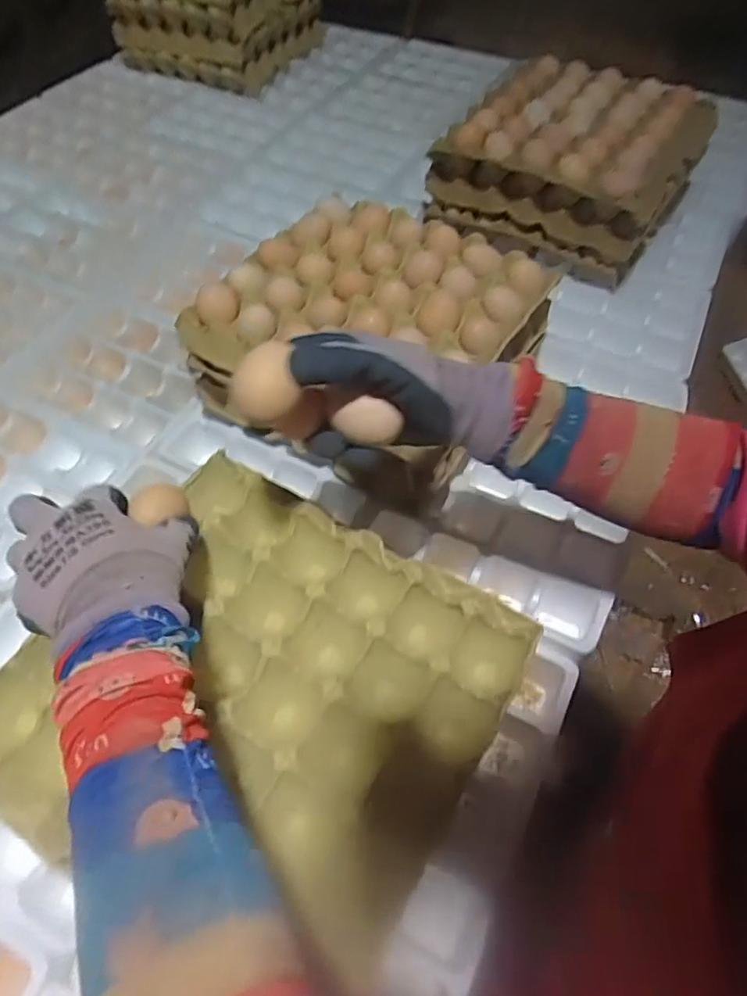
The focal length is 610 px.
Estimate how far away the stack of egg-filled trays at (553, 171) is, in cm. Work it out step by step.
Endpoints: (468, 111), (678, 203)
Real size ≈ 31.9 cm
Size in pixels = √((678 − 468)² + (203 − 111)²) = 229 px
Depth = focal length × real size / size in pixels = 610 × 31.9 / 229 = 85.0 cm
